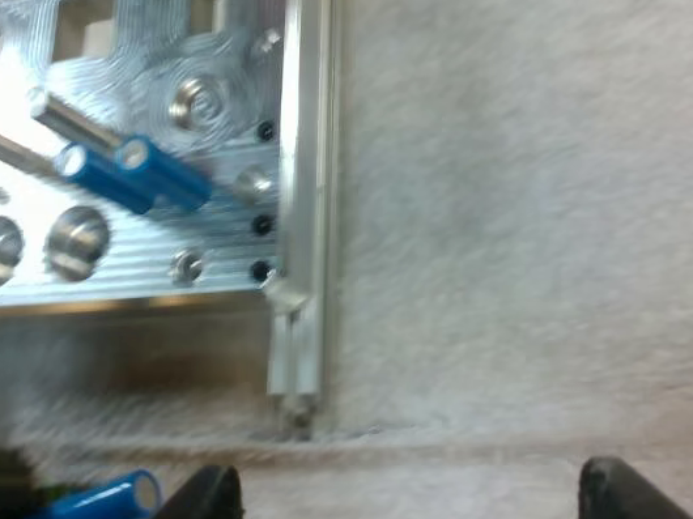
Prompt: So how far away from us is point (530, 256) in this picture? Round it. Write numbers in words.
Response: Thirty-seven centimetres

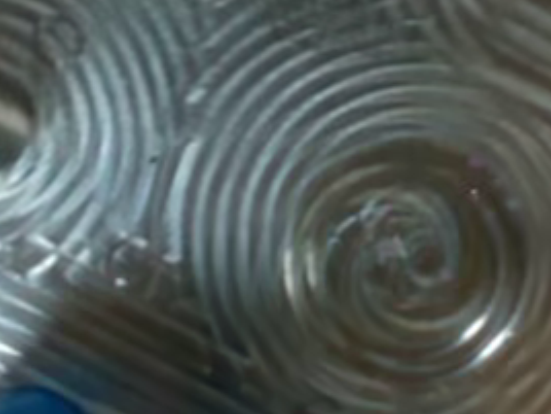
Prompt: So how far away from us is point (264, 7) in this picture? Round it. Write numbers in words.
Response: Sixteen centimetres

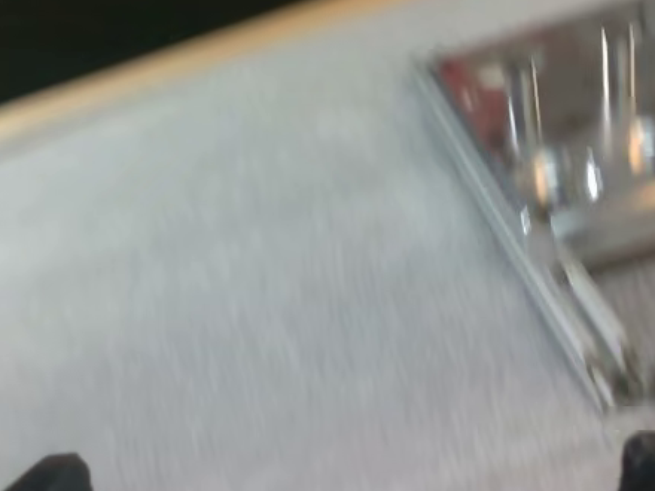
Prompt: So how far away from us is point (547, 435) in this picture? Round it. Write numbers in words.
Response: Forty-three centimetres

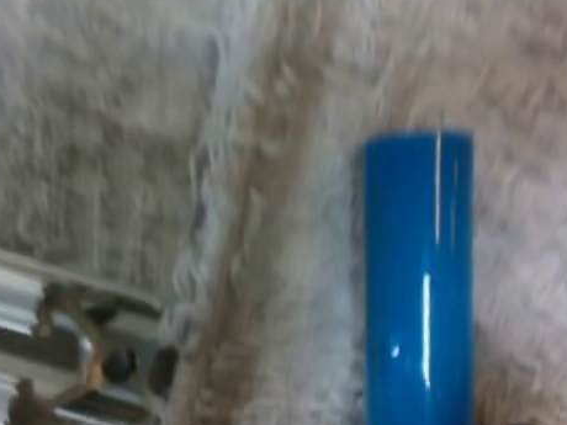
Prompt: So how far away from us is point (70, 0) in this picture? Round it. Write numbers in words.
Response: Fourteen centimetres

